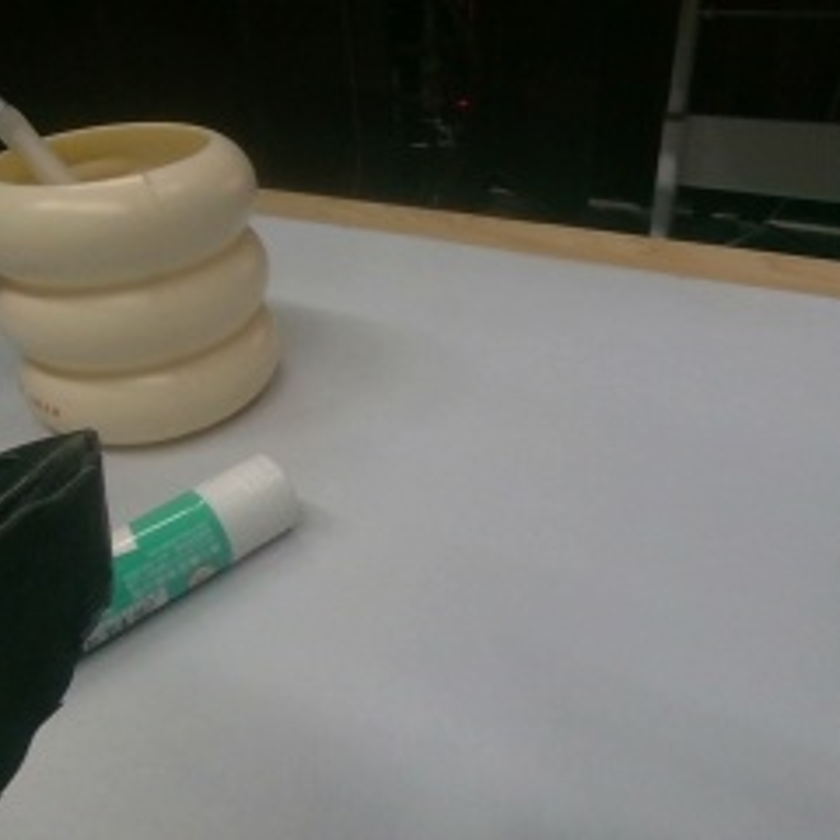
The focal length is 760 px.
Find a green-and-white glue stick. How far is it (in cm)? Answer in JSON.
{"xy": [236, 512], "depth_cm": 22.5}
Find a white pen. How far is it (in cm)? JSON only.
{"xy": [12, 131], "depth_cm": 27.7}
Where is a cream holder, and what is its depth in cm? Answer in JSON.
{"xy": [120, 253], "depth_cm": 24.2}
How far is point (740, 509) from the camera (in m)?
0.241
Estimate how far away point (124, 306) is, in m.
0.252
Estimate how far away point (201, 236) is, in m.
0.253
